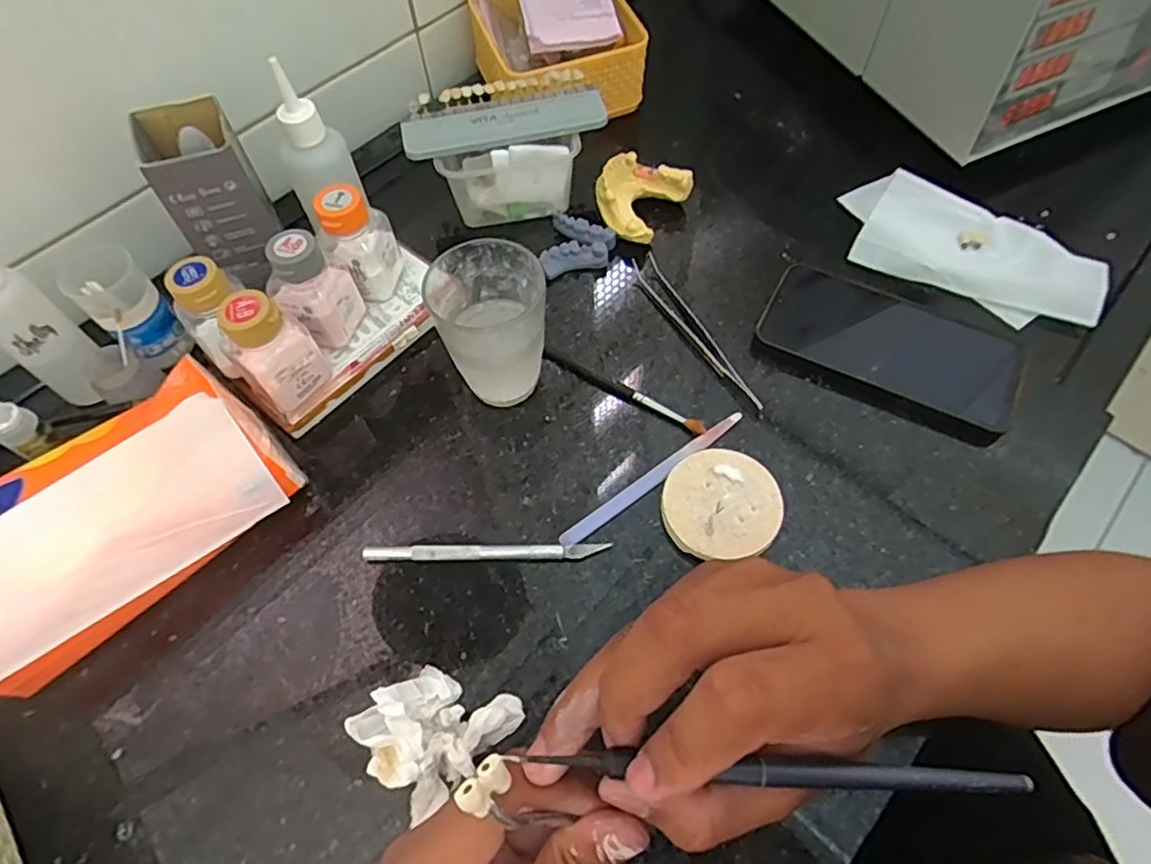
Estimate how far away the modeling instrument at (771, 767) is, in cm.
19.3
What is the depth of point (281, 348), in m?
0.36
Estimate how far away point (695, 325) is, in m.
0.45
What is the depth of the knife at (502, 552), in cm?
37.3
